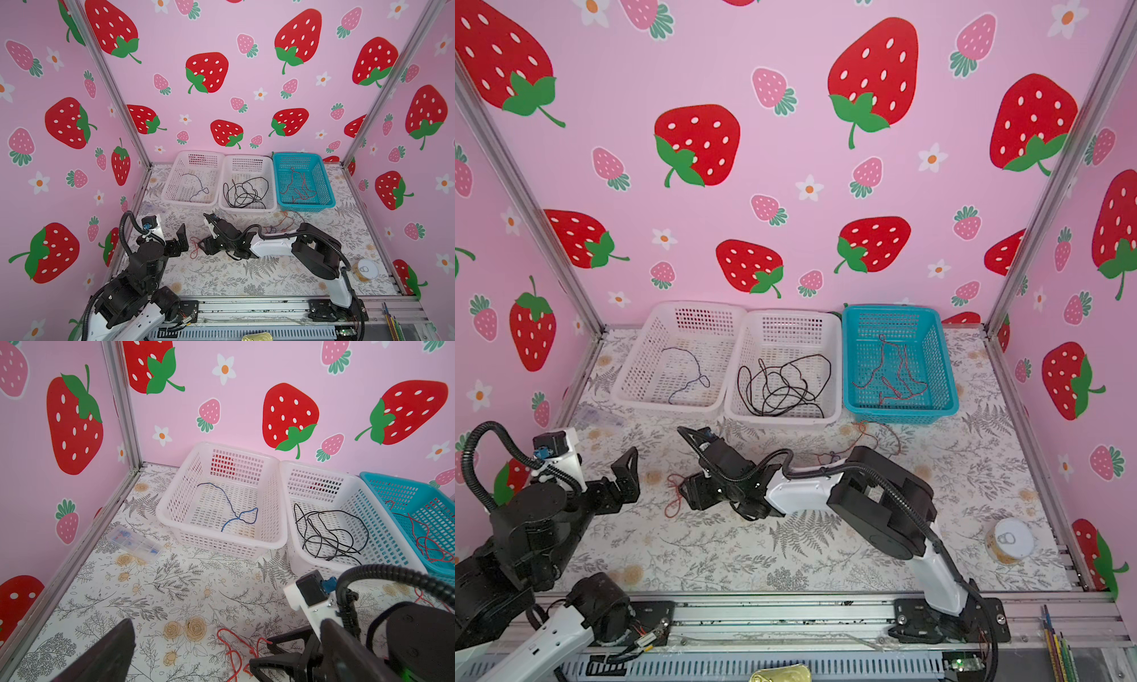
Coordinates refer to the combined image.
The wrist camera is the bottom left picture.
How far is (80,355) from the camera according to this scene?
41.4 cm

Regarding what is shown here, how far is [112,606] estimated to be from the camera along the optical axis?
1.109ft

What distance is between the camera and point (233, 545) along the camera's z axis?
39.3 centimetres

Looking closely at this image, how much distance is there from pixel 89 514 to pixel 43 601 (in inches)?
8.13

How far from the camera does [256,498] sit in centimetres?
60.6

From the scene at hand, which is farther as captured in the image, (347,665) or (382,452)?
(382,452)

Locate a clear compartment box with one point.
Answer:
[135, 544]

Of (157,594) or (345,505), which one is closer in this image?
(157,594)

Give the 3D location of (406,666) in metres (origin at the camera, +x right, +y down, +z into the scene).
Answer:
(0.131, 0.105, 0.133)

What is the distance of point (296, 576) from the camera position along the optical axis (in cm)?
42.9

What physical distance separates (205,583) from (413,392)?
72.5cm

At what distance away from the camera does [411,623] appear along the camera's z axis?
15.1 centimetres

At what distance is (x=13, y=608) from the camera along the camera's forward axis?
1.046 ft

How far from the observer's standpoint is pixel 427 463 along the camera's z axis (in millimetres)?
653

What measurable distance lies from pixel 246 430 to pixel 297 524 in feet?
1.051

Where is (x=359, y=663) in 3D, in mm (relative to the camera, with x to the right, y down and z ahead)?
(46, 50, 64)

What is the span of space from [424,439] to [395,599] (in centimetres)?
49.7

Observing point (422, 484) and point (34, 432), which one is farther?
point (422, 484)
